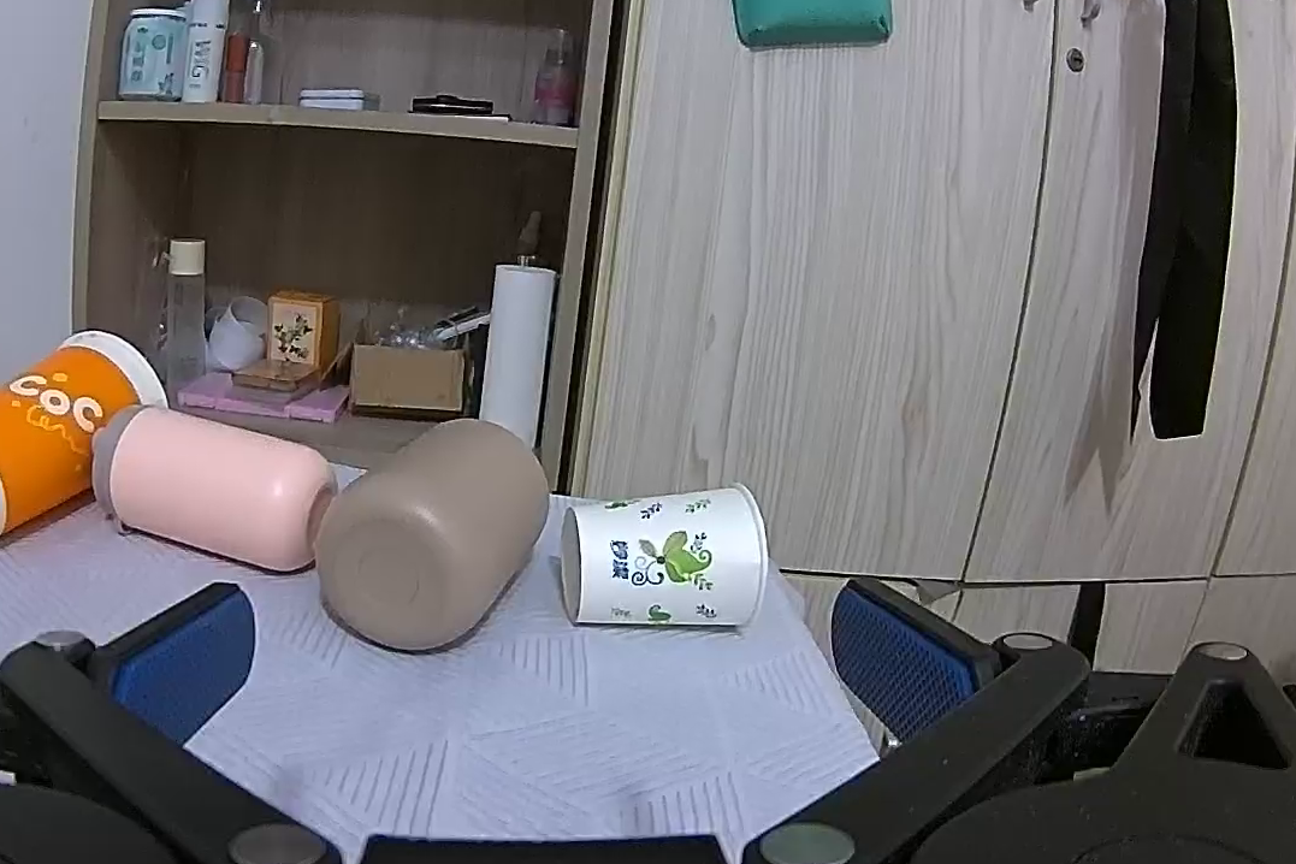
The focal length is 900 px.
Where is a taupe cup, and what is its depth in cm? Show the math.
Location: (427, 539)
Edge pixels: (361, 477), (504, 589)
Apparent size = sqrt((504 - 361)^2 + (589 - 477)^2) = 182 px
True size: about 7.6 cm
Depth = focal length * true size / apparent size = 900 * 7.6 / 182 = 37.6 cm
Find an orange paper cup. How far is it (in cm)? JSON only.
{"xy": [12, 457], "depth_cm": 38.2}
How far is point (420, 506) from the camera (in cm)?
35.3
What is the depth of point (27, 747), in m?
0.078
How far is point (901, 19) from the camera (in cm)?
69.5
